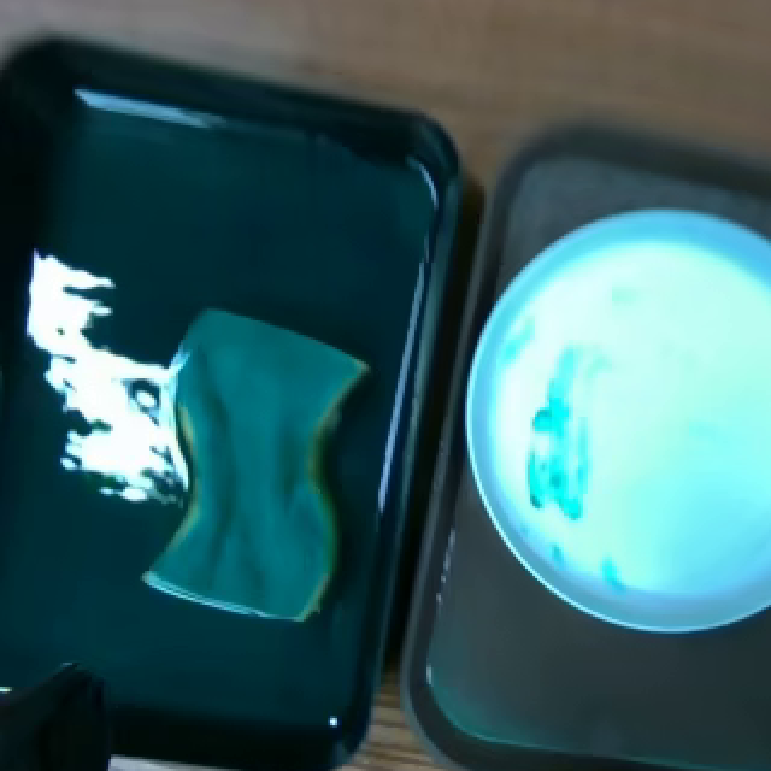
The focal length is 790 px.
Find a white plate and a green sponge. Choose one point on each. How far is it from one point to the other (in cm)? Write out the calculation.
White plate: at (671, 386), depth ≈ 37.1 cm
Green sponge: at (263, 379), depth ≈ 31.6 cm
Offset across the image ≈ 17.6 cm
Depth offset = 37.1 − 31.6 = 5.5 cm
Straight-line distance = √(offset across the image² + depth offset²) = √(17.6² + 5.5²) = 18.4 cm
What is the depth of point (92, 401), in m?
0.333
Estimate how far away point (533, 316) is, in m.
0.359
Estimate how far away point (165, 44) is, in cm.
35.2
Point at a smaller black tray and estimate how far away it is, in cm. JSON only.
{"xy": [728, 716], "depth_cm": 36.7}
